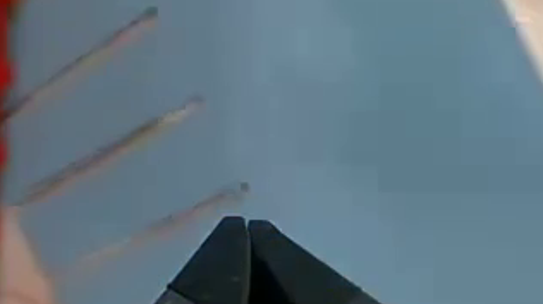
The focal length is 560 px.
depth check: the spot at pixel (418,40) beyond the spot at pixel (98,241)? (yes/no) No
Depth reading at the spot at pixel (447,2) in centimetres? Approximately 16.6 centimetres
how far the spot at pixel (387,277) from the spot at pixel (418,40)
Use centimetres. Approximately 7.5 centimetres
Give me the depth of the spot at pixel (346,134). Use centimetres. Approximately 18.0 centimetres
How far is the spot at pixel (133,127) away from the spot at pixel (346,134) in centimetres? Approximately 7.3 centimetres
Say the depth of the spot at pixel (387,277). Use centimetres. Approximately 18.6 centimetres
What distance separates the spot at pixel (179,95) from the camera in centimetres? Approximately 18.7 centimetres
